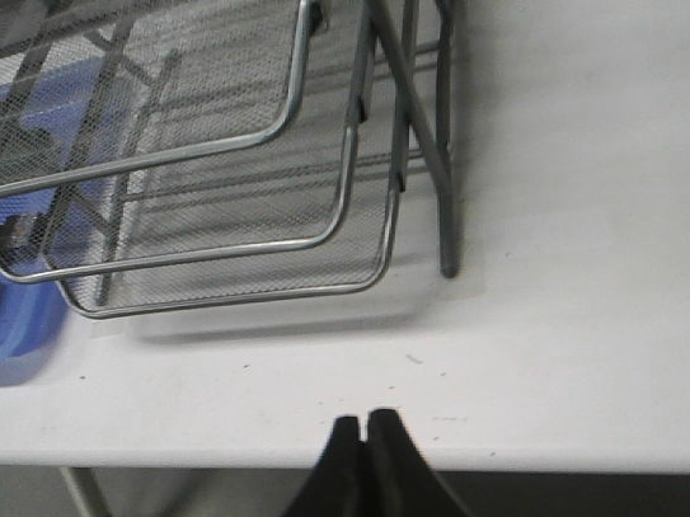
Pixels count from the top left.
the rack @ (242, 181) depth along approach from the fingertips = 38.5 cm.
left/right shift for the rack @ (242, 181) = Left by 9.8 cm.
